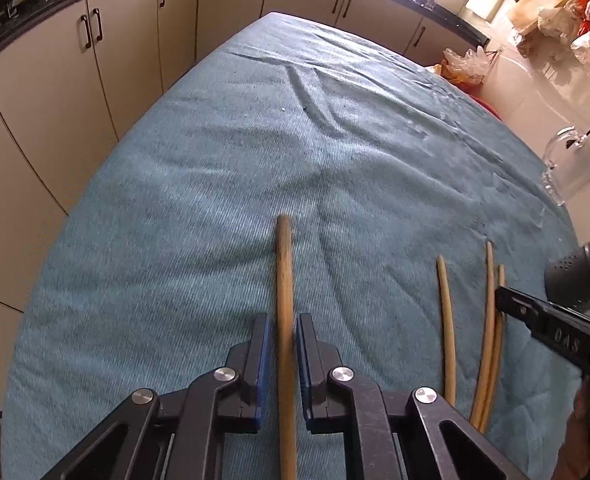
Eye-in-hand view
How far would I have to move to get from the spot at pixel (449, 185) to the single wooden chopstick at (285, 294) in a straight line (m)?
The distance separating the spot at pixel (449, 185) and the single wooden chopstick at (285, 294) is roughly 0.188 m.
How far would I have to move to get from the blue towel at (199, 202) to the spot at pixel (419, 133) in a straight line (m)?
The distance separating the blue towel at (199, 202) and the spot at pixel (419, 133) is roughly 0.226 m.
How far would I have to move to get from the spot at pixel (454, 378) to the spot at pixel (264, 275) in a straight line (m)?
The distance separating the spot at pixel (454, 378) and the spot at pixel (264, 275) is roughly 0.135 m.
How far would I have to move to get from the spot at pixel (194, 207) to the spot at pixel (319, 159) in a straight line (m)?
The distance separating the spot at pixel (194, 207) and the spot at pixel (319, 159) is roughly 0.091 m.
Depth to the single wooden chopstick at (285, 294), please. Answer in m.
From the viewpoint of this photo, the single wooden chopstick at (285, 294) is 0.132 m away.
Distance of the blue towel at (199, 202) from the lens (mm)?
The z-distance from the camera to the blue towel at (199, 202) is 145 mm.
